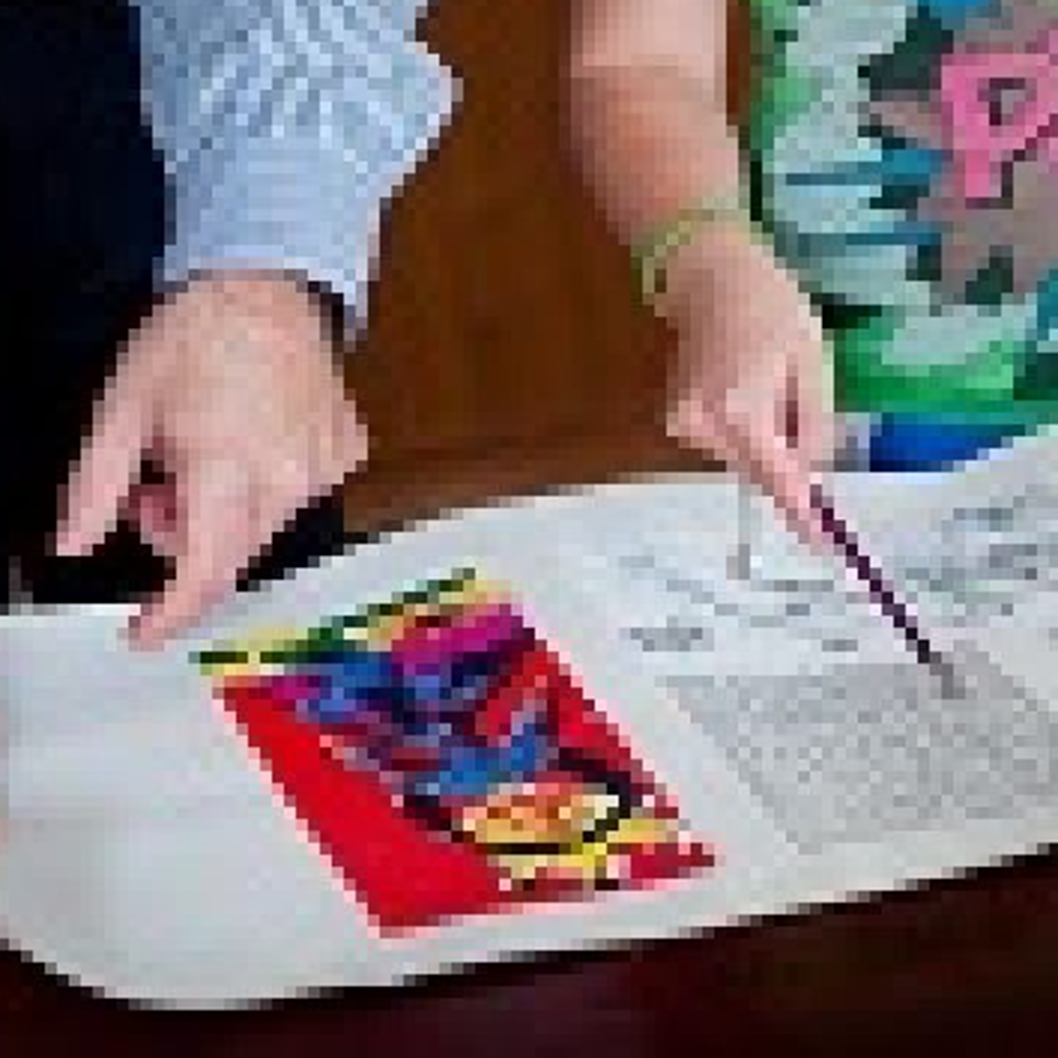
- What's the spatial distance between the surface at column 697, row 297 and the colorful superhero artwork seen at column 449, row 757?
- About 31 cm.
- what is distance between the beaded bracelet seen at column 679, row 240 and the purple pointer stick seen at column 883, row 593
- About 23 cm.
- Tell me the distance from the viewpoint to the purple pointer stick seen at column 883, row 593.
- About 210 cm.
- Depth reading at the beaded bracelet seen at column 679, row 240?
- About 222 cm.
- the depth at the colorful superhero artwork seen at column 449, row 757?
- About 198 cm.
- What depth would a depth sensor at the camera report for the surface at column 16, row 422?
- About 228 cm.
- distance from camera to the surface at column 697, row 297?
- About 217 cm.
